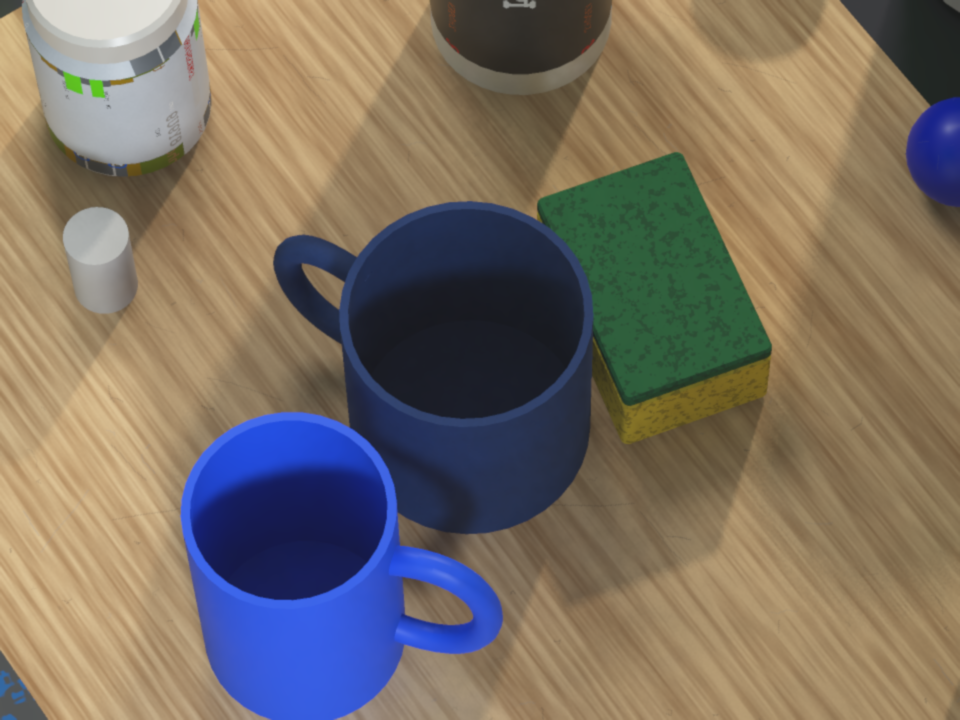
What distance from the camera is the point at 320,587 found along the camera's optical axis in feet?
4.544

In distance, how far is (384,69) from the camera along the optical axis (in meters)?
1.483

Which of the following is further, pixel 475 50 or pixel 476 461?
pixel 475 50

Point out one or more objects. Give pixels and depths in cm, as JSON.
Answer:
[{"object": "mug", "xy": [307, 541], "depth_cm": 139.3}]

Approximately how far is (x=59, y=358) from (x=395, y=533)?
193 mm

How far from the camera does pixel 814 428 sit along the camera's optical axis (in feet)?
4.641

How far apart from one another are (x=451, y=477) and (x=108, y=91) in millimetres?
187

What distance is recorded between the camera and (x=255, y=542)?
4.534 ft

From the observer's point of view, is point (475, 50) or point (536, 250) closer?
point (536, 250)

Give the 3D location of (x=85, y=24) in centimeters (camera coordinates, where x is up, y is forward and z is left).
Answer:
(11.7, 138.3, 13.7)

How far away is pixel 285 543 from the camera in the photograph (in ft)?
4.569

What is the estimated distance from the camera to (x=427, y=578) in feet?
4.257

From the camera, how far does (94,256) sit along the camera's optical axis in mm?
1407

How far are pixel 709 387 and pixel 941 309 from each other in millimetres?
100

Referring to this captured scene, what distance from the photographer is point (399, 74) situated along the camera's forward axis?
148.2cm

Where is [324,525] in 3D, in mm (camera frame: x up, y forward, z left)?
(-57, 1379, 54)

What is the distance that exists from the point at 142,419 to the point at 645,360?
0.183 m
